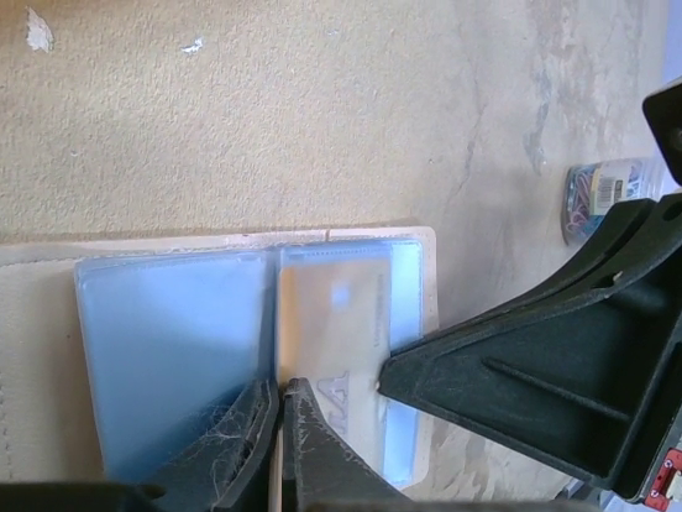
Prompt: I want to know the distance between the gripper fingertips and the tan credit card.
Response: approximately 30 millimetres

